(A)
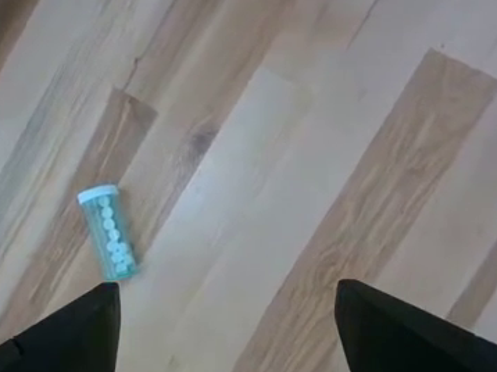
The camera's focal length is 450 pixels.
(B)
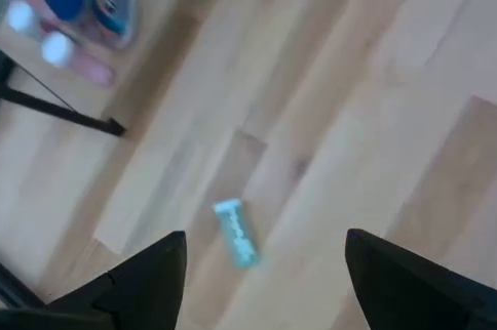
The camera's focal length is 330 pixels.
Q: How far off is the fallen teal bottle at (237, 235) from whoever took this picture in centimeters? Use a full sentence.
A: From the lens, the fallen teal bottle at (237, 235) is about 32 centimetres away.
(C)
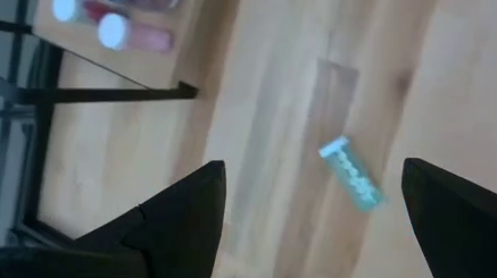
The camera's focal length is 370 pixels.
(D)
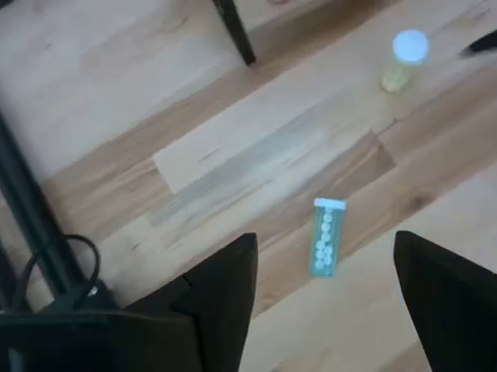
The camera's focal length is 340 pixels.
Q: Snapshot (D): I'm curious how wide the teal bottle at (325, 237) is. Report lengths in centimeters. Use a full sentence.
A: The width across the teal bottle at (325, 237) works out to 2 centimetres.
